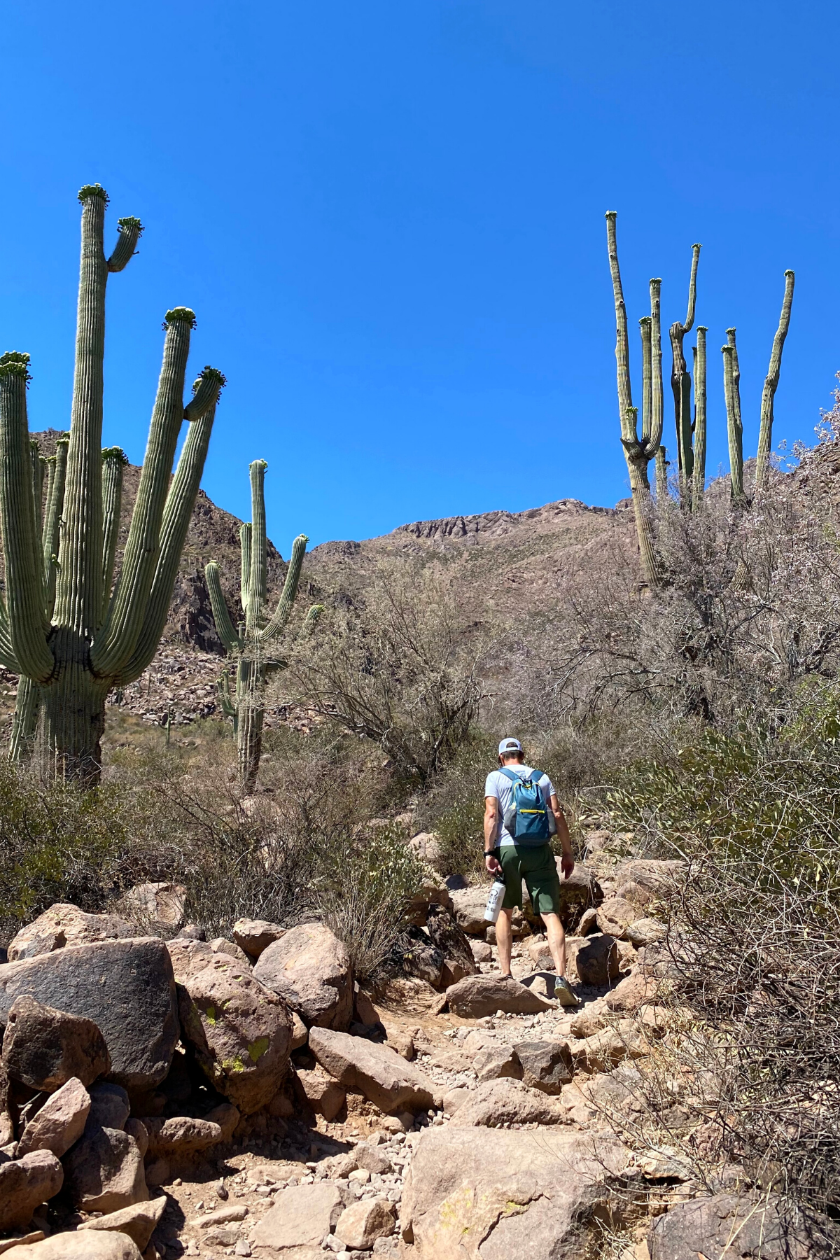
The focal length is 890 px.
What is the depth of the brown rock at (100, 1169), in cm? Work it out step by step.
Edge pixels: (63, 1169), (144, 1170)
Physical size: about 27.5 cm
Size in the image = sqrt((144 - 63)^2 + (1170 - 1169)^2) = 81 px
Depth = focal length * physical size / size in the image = 890 * 27.5 / 81 = 302.2 cm
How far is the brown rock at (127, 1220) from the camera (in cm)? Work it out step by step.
Edge pixels: (77, 1229), (166, 1196)
Physical size: about 30.1 cm
Size in the image = sqrt((166 - 77)^2 + (1229 - 1196)^2) = 95 px
Depth = focal length * physical size / size in the image = 890 * 30.1 / 95 = 282.0 cm
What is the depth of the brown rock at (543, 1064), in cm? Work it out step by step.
Edge pixels: (512, 1045), (571, 1080)
Physical size: about 32.4 cm
Size in the image = sqrt((571 - 512)^2 + (1080 - 1045)^2) = 69 px
Depth = focal length * physical size / size in the image = 890 * 32.4 / 69 = 417.9 cm
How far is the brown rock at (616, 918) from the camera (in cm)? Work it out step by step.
Edge pixels: (597, 907), (629, 925)
Physical size: about 26.1 cm
Size in the image = sqrt((629 - 597)^2 + (925 - 907)^2) = 37 px
Depth = focal length * physical size / size in the image = 890 * 26.1 / 37 = 627.8 cm
